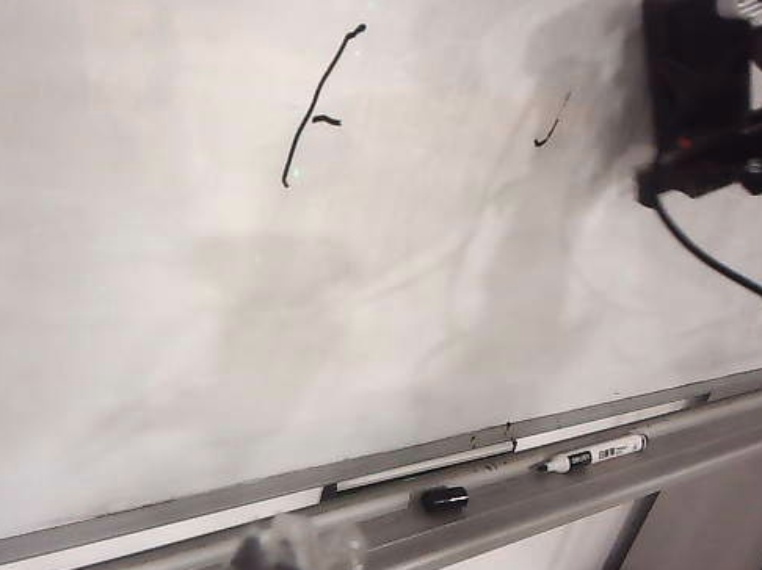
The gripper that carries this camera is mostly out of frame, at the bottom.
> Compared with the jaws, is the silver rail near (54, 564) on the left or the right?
left
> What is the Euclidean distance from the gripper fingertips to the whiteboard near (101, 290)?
26.2 centimetres
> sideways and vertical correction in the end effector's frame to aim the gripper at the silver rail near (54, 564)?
14.7 centimetres to the left, then 25.5 centimetres down
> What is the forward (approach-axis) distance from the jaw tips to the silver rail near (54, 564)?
20.5 centimetres
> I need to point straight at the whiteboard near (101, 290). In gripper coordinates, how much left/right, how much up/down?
10.1 centimetres to the left, then 8.9 centimetres down
